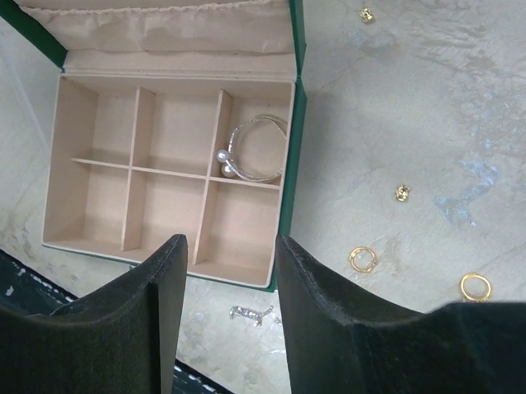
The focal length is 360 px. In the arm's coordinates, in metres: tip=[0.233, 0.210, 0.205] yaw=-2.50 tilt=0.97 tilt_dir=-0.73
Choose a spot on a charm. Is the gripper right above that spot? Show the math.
Charm: at (248, 313)
Spot straight below the gripper: (291, 229)
Gap right in the picture ≈ -0.042 m
Gap up in the picture ≈ -0.082 m
Picture right, in the arm's axes = (cos(yaw), sin(yaw)) = (cos(-2.50), sin(-2.50)) = (-0.801, -0.598)
Picture up, in the arm's axes = (-sin(yaw), cos(yaw)) = (0.598, -0.801)
Move = gap right * picture right + gap up * picture up = -0.042 * (-0.801, -0.598) + (-0.082) * (0.598, -0.801) = (-0.015, 0.091) m
New position = tip + move = (0.233, 0.210) + (-0.015, 0.091) = (0.218, 0.301) m
Length of the move = sqrt((-0.015)^2 + 0.091^2) = 0.092 m
Lined up (within 0.02 m)? 0.092 >= 0.02, so no
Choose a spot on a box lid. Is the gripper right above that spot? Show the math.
Box lid: at (63, 29)
Spot straight below the gripper: (291, 229)
Gap right in the picture ≈ -0.174 m
Gap up in the picture ≈ 0.168 m
Picture right, in the arm's axes = (cos(yaw), sin(yaw)) = (cos(-2.50), sin(-2.50)) = (-0.801, -0.598)
Picture up, in the arm's axes = (-sin(yaw), cos(yaw)) = (0.598, -0.801)
Move = gap right * picture right + gap up * picture up = -0.174 * (-0.801, -0.598) + 0.168 * (0.598, -0.801) = (0.240, -0.031) m
New position = tip + move = (0.233, 0.210) + (0.240, -0.031) = (0.473, 0.179) m
Length of the move = sqrt(0.240^2 + (-0.031)^2) = 0.242 m
Lined up (within 0.02 m)? 0.242 >= 0.02, so no
